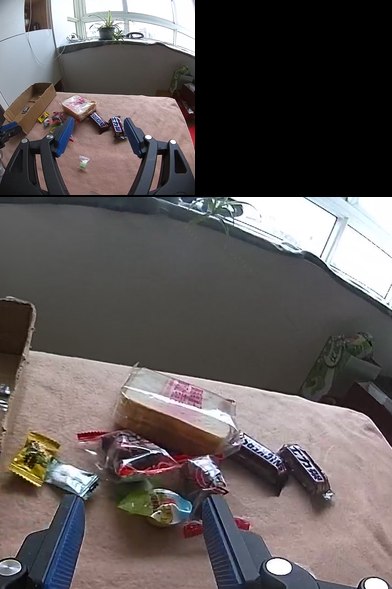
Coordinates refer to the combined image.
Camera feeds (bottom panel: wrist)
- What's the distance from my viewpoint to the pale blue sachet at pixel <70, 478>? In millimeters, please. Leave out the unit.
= 228
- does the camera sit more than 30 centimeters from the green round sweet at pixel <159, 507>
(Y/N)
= N
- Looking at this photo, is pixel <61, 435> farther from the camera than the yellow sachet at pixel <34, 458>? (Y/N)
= Y
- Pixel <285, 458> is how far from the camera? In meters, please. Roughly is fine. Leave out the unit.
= 0.36
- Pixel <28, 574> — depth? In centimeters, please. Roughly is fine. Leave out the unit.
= 7
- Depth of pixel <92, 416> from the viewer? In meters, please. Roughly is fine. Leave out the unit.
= 0.30
